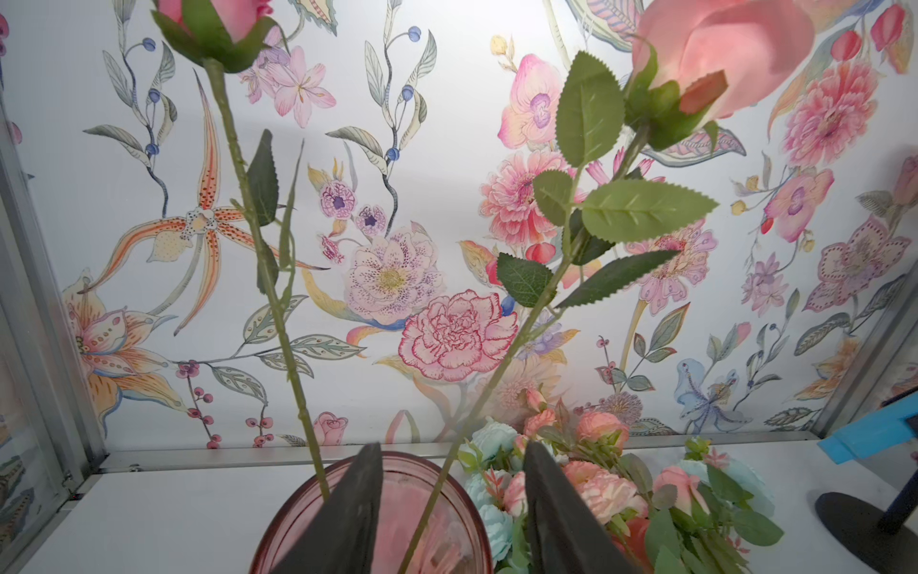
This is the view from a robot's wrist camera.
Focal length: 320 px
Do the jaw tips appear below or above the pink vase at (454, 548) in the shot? In the shot, the jaw tips are above the pink vase at (454, 548).
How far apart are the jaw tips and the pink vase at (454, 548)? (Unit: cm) About 8.7cm from the pink vase at (454, 548).
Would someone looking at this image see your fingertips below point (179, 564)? No.
